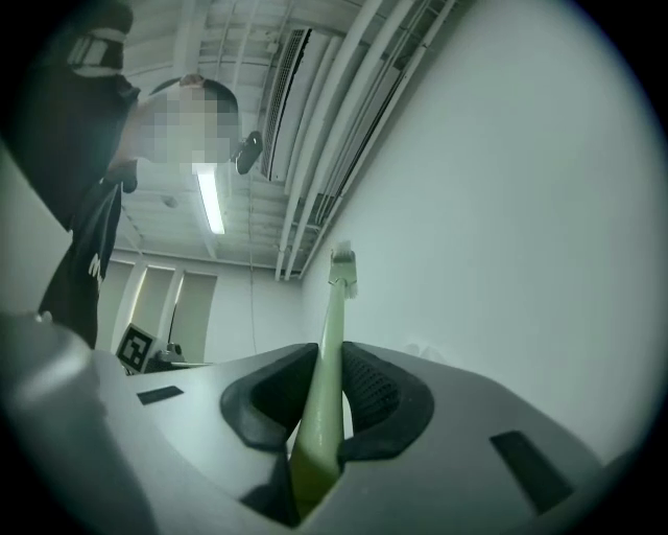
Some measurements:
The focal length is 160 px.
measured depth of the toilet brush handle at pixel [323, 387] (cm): 8.3
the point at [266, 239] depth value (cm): 254.2
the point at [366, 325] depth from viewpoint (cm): 100.3
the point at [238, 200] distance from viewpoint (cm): 179.0
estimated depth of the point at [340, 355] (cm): 10.2
